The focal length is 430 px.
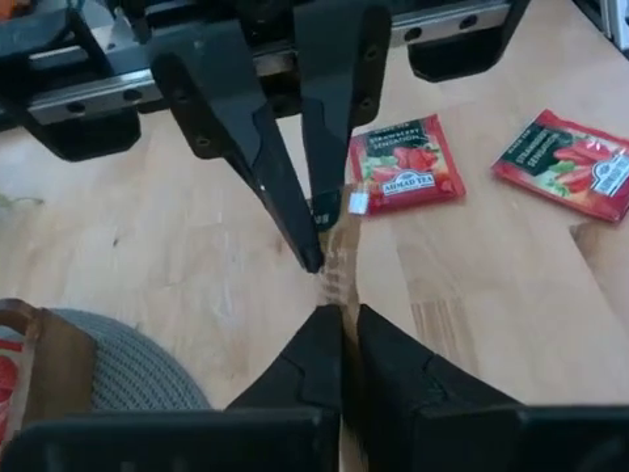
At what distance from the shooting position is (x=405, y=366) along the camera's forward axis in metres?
0.071

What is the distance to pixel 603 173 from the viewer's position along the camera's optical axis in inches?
9.75

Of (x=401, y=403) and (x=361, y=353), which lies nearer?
(x=401, y=403)

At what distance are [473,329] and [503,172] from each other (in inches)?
4.15

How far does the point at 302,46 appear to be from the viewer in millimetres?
127

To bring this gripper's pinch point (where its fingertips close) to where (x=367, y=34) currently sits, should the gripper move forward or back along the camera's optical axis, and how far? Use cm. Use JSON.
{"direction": "forward", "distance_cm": 2.2}

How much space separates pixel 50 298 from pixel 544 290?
12.47 inches

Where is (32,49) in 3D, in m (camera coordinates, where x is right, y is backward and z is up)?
(-0.084, -0.123, 0.056)

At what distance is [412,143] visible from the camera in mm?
297

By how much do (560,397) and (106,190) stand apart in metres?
0.345

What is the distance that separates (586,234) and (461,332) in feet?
0.295

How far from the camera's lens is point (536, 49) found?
0.333 meters

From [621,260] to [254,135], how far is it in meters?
0.206

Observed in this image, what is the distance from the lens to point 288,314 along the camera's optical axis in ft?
0.809

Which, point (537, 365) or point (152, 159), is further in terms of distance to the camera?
point (152, 159)

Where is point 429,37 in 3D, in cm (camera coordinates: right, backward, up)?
(4.2, -15.6, 7.2)

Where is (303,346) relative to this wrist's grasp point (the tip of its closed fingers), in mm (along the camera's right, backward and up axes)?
(-8, 31, 0)

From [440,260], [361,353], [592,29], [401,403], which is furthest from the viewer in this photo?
[592,29]

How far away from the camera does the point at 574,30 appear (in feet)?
1.100

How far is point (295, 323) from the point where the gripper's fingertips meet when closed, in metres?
0.137

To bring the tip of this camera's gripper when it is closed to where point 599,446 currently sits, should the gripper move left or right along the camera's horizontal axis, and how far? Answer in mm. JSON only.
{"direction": "right", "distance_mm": 18}

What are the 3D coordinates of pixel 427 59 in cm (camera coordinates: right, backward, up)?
(4.7, -17.8, 7.3)

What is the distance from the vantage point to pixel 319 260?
0.389 feet

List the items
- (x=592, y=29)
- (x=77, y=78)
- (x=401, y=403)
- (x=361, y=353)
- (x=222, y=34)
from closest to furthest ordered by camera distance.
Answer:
(x=401, y=403) → (x=361, y=353) → (x=222, y=34) → (x=77, y=78) → (x=592, y=29)

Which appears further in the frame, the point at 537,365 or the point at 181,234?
the point at 181,234

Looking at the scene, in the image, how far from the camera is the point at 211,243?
0.291 meters

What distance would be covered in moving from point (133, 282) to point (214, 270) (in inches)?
2.36
